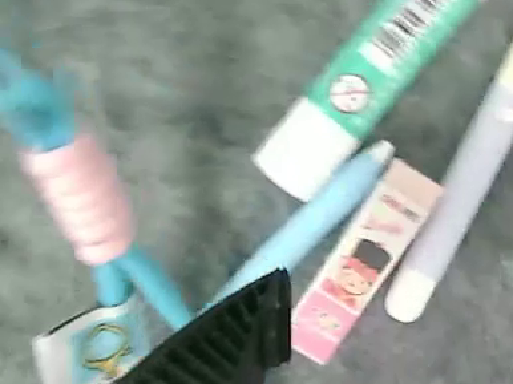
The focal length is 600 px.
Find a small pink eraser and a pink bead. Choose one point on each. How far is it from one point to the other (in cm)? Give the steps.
Small pink eraser: at (390, 219), depth ≈ 16.4 cm
Pink bead: at (73, 177), depth ≈ 13.0 cm
Gap in the image plane ≈ 7.2 cm
Depth gap = 16.4 − 13.0 = 3.4 cm
Straight-line distance = √(gap in the image plane² + depth gap²) = √(7.2² + 3.4²) = 8.0 cm
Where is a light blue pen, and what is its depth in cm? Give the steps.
Position in the image: (351, 184)
Opposite edges: (290, 218), (316, 244)
Size in the image = √((316 − 290)² + (244 − 218)²) = 37 px
Real size ≈ 1.1 cm
Depth = focal length × real size / size in the image = 600 × 1.1 / 37 = 17.8 cm
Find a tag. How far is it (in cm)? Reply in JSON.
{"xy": [83, 355], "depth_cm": 14.2}
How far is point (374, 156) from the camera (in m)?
0.166
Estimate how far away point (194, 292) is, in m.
0.180
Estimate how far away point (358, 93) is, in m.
0.157
